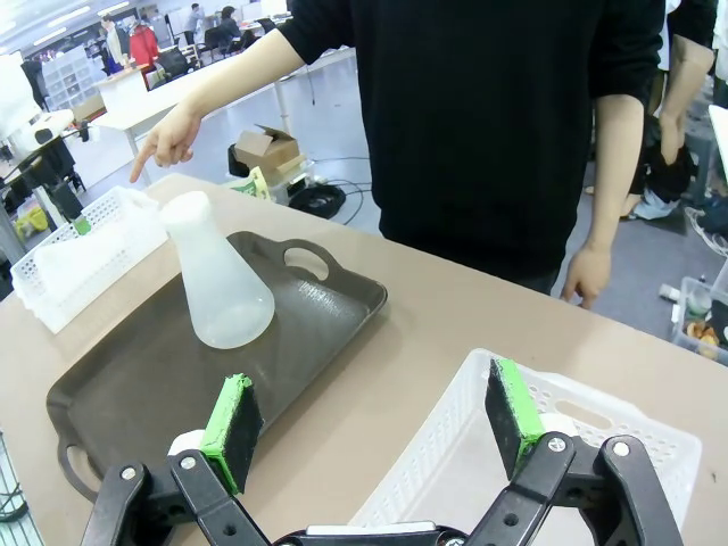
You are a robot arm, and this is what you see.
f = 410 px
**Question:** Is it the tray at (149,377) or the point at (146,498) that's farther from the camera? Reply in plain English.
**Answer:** Probably the tray at (149,377).

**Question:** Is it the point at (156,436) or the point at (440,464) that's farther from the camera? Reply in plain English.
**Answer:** Probably the point at (156,436).

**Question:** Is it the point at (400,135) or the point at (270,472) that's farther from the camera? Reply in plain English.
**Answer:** Probably the point at (400,135).

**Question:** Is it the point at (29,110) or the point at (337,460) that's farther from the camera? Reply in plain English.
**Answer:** Probably the point at (29,110).

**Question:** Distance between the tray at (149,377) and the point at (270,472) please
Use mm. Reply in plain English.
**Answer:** Approximately 207 mm.

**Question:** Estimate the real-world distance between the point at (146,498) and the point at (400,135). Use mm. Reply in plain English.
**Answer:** ~526 mm

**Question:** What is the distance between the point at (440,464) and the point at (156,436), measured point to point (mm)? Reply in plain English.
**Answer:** Somewhere around 297 mm.

